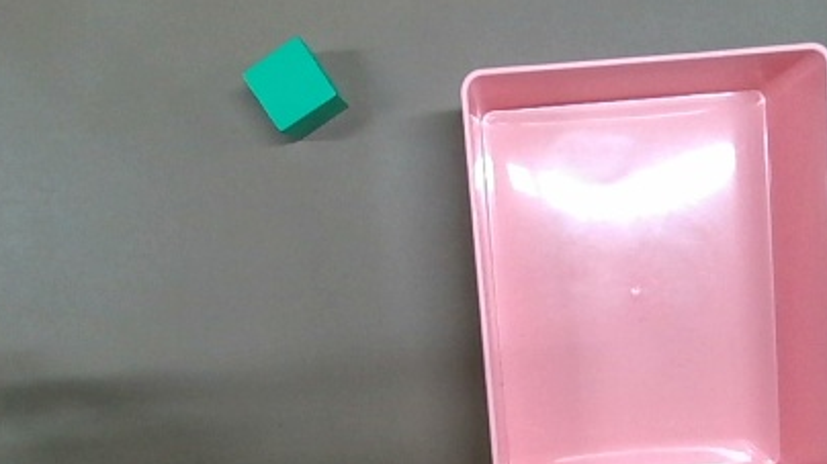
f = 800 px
Query: Am I right that the green cube @ (289, 82) is wider than 0.089 m? Answer yes or no.
Result: no
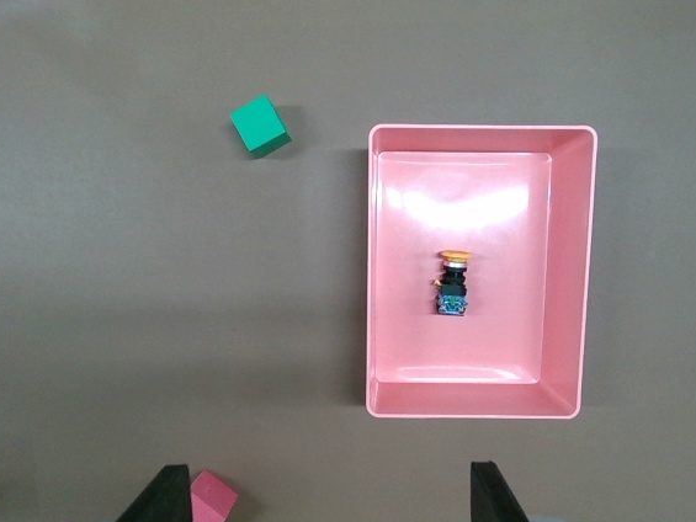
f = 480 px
Query: Am I right that the pink tray is wider than 0.2 m? Answer yes or no.
Result: yes
